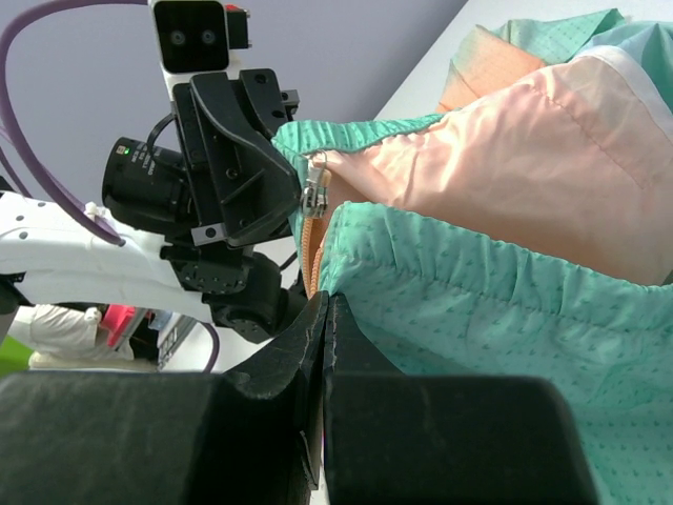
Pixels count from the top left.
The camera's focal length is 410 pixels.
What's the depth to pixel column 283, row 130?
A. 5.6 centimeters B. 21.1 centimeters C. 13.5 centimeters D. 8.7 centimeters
B.
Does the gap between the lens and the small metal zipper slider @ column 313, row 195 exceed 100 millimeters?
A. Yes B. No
A.
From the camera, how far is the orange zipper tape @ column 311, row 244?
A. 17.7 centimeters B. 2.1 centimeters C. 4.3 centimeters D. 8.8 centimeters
A.
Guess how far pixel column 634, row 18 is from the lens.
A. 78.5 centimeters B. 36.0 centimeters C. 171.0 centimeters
B.
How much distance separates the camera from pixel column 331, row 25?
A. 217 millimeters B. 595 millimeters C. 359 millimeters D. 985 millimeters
B.
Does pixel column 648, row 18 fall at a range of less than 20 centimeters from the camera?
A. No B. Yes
A.
